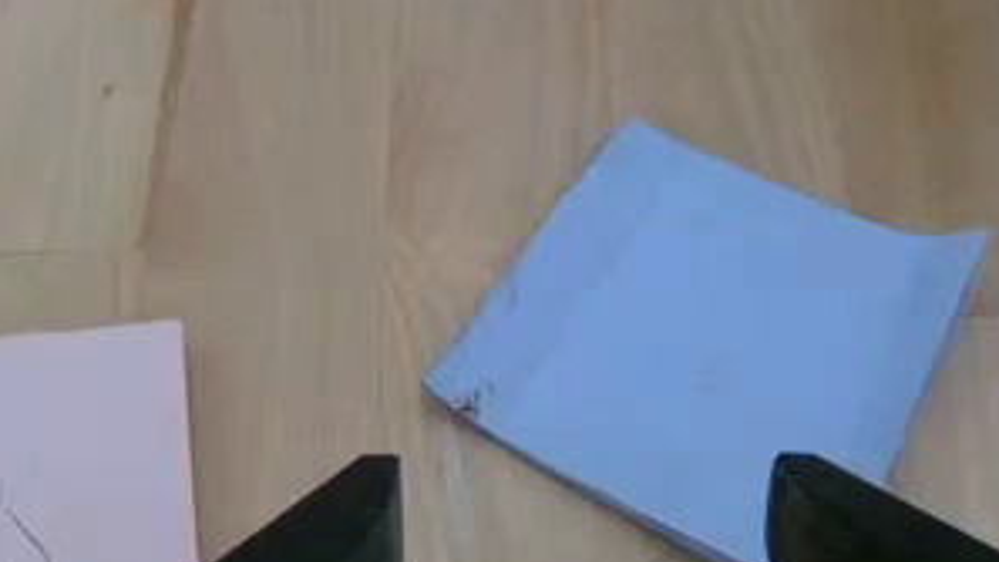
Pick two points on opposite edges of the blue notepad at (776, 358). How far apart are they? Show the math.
Real size ≈ 7.5 cm
Endpoints: (544, 227), (908, 432)
Apparent size = √((908 - 544)² + (432 - 227)²) = 418 px
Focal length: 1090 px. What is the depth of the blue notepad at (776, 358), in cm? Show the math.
Distance from the camera = focal length · real size / apparent size = 1090 · 7.5 / 418 = 19.6 cm
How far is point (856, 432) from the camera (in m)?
0.184
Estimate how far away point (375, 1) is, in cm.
24.9
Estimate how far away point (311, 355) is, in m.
0.200
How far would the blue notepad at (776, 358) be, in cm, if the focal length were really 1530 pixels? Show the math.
Distance from the camera = focal length · real size / apparent size = 1530 · 7.5 / 418 = 27.5 cm
